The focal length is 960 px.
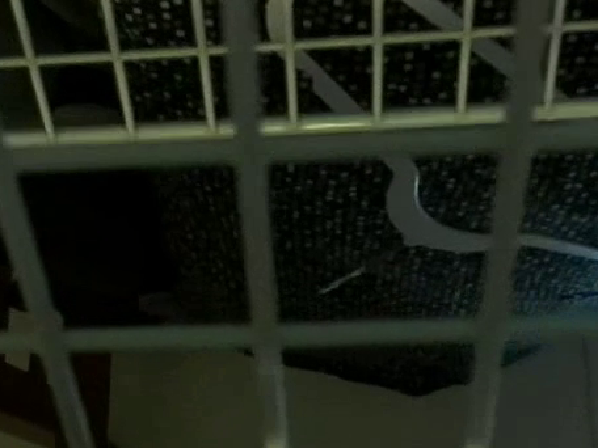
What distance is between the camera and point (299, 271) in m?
0.692

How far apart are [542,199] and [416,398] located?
21.54 inches

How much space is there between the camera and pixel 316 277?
2.274 ft

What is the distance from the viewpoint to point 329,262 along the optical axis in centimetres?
67.3

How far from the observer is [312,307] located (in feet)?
2.410

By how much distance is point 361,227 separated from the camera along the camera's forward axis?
636 millimetres

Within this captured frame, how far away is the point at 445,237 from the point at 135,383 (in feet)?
2.687

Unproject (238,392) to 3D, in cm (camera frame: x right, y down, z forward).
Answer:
(-8.4, 23.1, 129.6)

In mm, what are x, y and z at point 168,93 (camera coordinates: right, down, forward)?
(-76, -75, 566)

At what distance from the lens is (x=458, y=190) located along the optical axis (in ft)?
1.959

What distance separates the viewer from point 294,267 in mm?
693

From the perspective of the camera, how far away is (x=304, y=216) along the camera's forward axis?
0.628 metres

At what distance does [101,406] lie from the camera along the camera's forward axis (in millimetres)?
1306

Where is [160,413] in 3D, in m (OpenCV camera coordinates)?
(-0.194, 0.265, 1.319)
